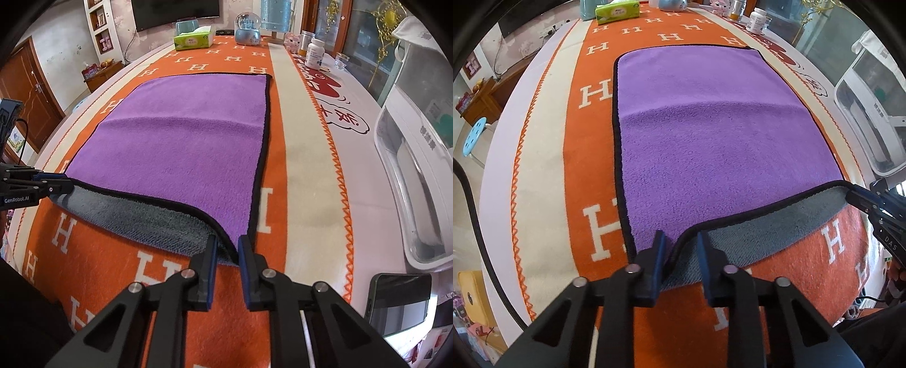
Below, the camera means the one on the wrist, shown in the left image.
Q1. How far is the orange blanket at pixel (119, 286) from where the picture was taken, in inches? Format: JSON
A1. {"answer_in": 4.7}

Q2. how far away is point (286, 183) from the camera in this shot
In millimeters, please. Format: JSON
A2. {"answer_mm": 170}

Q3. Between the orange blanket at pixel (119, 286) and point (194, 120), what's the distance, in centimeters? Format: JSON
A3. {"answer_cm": 21.3}

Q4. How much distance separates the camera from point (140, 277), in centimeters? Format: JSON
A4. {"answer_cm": 12.6}

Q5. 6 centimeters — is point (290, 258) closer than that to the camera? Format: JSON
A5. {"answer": false}

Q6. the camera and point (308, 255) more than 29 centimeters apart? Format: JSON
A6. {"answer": false}

